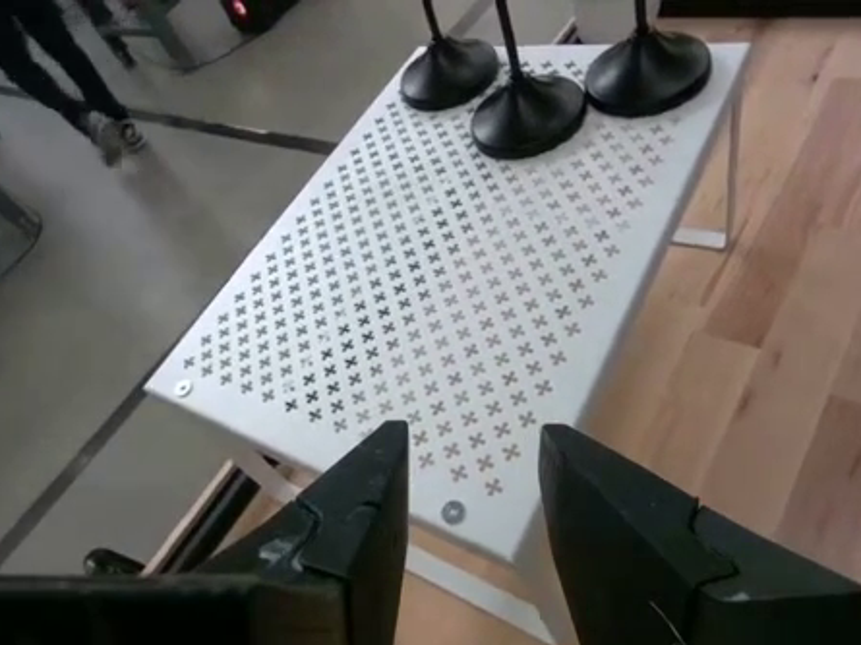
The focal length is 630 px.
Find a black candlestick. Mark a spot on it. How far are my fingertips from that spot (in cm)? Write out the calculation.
Where the fingertips would meet: pixel (478, 463), depth ~ 11.0 cm
Black candlestick: pixel (451, 70), depth ~ 40.6 cm
Ahead = object depth - fingertip depth = 40.6 - 11.0 = 29.6 cm
Right of the fingertips ~ 1.0 cm
Down from the fingertips ~ -20.3 cm
Straight-line distance = sqrt(ahead**2 + right**2 + down**2) = sqrt(29.6**2 + 1.0**2 + (-20.3)**2) = 35.9 cm
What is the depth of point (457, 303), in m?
0.309
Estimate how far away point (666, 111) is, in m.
0.338
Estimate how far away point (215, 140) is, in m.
2.623
